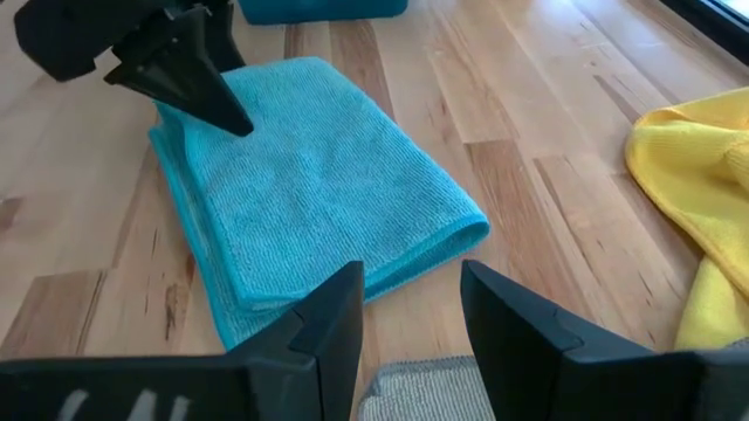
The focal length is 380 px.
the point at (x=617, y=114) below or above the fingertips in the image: above
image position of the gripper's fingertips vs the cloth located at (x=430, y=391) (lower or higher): higher
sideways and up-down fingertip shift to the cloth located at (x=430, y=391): right 12 mm, then down 82 mm
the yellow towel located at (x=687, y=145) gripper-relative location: right 187 mm, then up 10 mm, then forward 145 mm
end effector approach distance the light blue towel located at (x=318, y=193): 114 mm
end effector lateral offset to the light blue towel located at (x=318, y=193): left 46 mm
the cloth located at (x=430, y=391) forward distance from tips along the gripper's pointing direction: 36 mm
